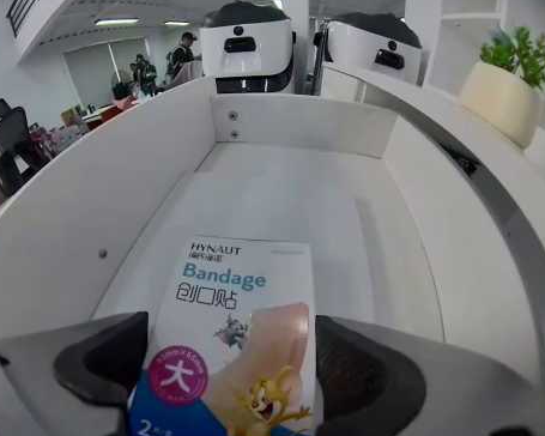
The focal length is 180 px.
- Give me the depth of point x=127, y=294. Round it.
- 10 cm
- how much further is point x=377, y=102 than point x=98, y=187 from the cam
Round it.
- 16 cm
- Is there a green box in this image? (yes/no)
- no
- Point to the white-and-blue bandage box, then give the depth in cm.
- x=230, y=338, 7 cm
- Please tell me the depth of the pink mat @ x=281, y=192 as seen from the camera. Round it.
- not in view
